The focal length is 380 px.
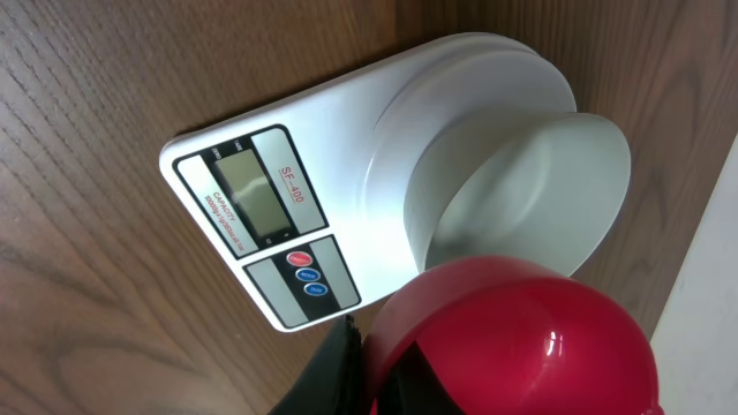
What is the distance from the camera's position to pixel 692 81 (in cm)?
29.8

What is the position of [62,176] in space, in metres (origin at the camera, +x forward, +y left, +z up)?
(0.170, 0.142, 0.014)

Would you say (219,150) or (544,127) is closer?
(544,127)

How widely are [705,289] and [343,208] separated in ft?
1.727

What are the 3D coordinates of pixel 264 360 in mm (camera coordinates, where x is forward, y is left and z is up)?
(290, 84, -118)

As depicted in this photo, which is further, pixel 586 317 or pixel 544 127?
pixel 544 127

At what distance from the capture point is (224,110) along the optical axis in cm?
18.0

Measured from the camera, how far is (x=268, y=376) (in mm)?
302

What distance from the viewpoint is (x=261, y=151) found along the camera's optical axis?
0.581 ft

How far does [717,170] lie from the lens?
39.3 cm

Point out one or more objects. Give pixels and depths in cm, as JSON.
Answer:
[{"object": "white bowl", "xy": [525, 173], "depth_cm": 22.0}, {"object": "flat white scale", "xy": [345, 161], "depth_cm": 19.2}]

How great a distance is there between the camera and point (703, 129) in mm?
341

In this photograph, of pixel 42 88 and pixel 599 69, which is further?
pixel 599 69

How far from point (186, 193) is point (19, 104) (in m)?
0.070

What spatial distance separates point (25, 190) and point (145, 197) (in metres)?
0.047

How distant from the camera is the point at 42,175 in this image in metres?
0.167

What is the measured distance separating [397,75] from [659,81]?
0.235 m

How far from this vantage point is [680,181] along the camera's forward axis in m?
0.376
